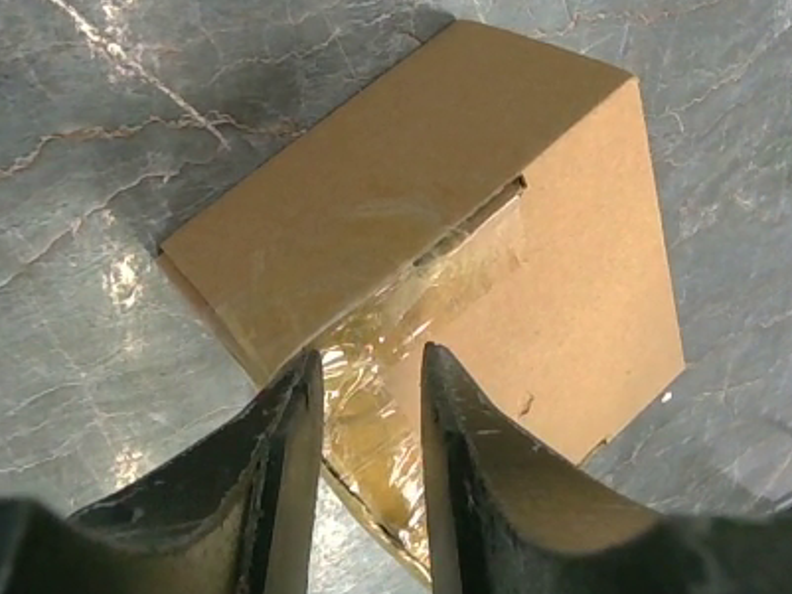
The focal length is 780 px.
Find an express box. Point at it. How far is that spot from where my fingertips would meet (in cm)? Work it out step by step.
Where the fingertips would meet: at (363, 367), depth: about 14.9 cm
Express box: at (423, 176), depth: about 16.5 cm
Ahead = object depth - fingertip depth = 16.5 - 14.9 = 1.6 cm
Right of the fingertips: about 1.3 cm
Down from the fingertips: about -3.9 cm
Total distance = sqrt(ahead^2 + right^2 + down^2) = sqrt(1.6^2 + 1.3^2 + (-3.9)^2) = 4.4 cm
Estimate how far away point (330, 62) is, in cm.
19.3
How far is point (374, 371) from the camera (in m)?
0.157
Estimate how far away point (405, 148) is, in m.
0.175
